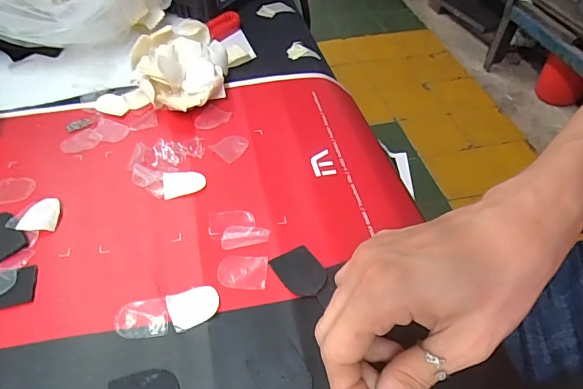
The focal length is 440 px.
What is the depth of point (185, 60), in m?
0.358
